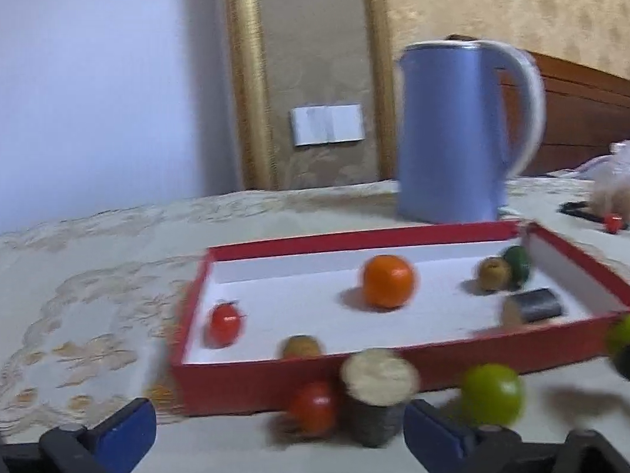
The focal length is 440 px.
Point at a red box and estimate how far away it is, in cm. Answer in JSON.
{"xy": [287, 295], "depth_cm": 35.8}
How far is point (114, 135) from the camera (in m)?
0.927
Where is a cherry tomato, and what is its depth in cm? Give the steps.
Position in the image: (310, 409)
Edges: (300, 388), (331, 428)
Span in the image = sqrt((331 - 300)^2 + (428 - 388)^2) = 51 px
Actual span: about 2.5 cm
Depth = focal length * actual span / span in the image = 440 * 2.5 / 51 = 21.6 cm
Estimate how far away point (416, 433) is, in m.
0.125
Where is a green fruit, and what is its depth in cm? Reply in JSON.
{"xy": [493, 391], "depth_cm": 18.4}
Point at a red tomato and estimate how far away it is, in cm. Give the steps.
Position in the image: (225, 322)
Edges: (225, 302), (225, 346)
Span in the image = 346 - 302 = 44 px
Actual span: about 3.0 cm
Depth = focal length * actual span / span in the image = 440 * 3.0 / 44 = 30.0 cm
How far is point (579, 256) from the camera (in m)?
0.314
